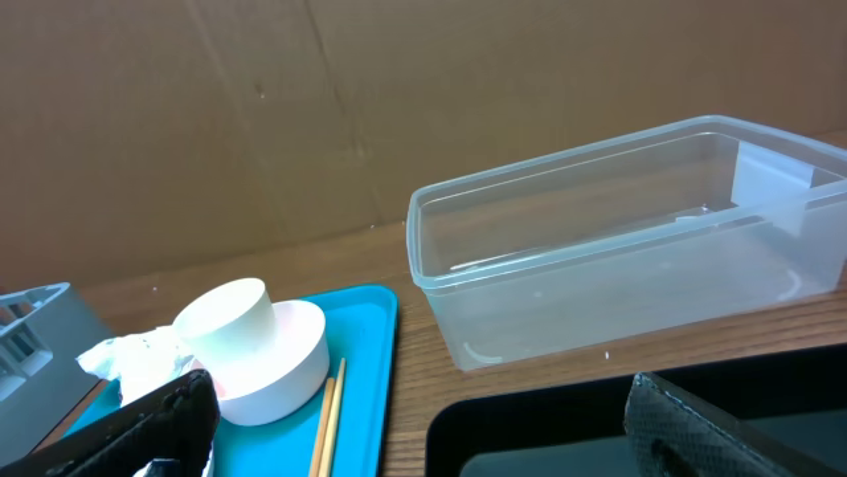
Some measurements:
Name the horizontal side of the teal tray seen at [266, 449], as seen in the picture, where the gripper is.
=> right
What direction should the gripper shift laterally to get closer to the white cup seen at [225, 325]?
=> left
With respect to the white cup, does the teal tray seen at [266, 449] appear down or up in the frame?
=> down
